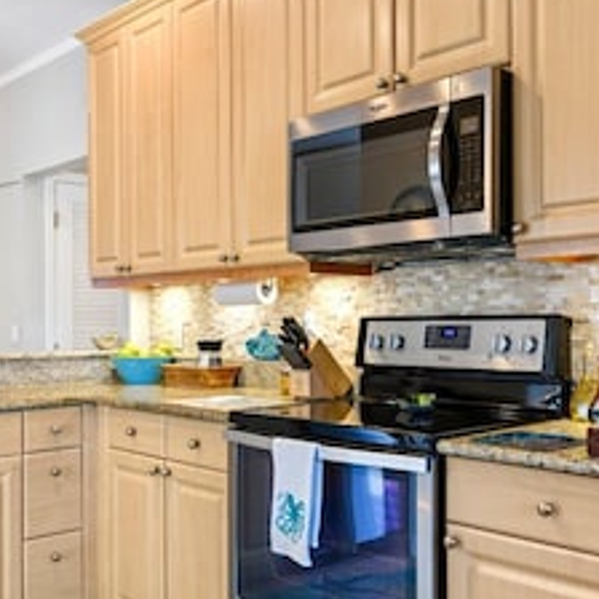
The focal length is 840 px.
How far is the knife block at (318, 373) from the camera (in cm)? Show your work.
Endpoints: (292, 379), (353, 379)
True size ≈ 20.1 cm
Size in pixels = 353 - 292 = 61 px
Distance = focal length · true size / size in pixels = 840 · 20.1 / 61 = 276.8 cm
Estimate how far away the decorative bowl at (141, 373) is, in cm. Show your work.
Endpoints: (112, 360), (171, 360)
True size ≈ 25.5 cm
Size in pixels = 171 - 112 = 59 px
Distance = focal length · true size / size in pixels = 840 · 25.5 / 59 = 363.1 cm
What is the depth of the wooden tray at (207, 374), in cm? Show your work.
Endpoints: (162, 374), (241, 377)
True size ≈ 31.5 cm
Size in pixels = √((241 - 162)² + (377 - 374)²) = 79 px
Distance = focal length · true size / size in pixels = 840 · 31.5 / 79 = 334.9 cm
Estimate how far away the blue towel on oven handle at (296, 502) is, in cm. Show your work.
Endpoints: (297, 440), (296, 565)
True size ≈ 31.6 cm
Size in pixels = √((297 - 296)² + (565 - 440)²) = 125 px
Distance = focal length · true size / size in pixels = 840 · 31.6 / 125 = 212.4 cm
